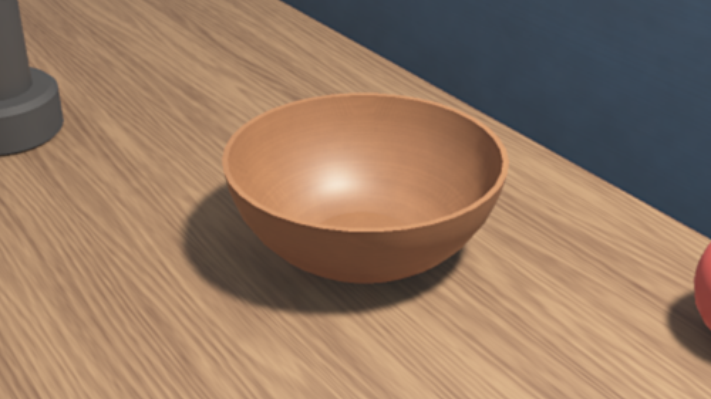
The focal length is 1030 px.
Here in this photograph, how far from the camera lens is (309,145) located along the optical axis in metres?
0.624

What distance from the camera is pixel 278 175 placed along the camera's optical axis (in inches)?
24.01

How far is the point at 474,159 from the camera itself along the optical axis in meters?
0.596

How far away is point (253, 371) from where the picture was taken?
498 mm

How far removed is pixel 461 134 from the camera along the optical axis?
60.5cm

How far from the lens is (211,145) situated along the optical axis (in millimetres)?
696

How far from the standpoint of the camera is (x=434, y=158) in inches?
24.35

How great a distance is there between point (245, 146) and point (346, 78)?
0.218 meters

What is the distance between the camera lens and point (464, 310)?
0.542m

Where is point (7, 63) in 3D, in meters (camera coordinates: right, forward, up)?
(-0.229, 0.666, 0.090)

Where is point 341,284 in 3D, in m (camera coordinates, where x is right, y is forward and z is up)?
(-0.007, 0.560, -0.047)
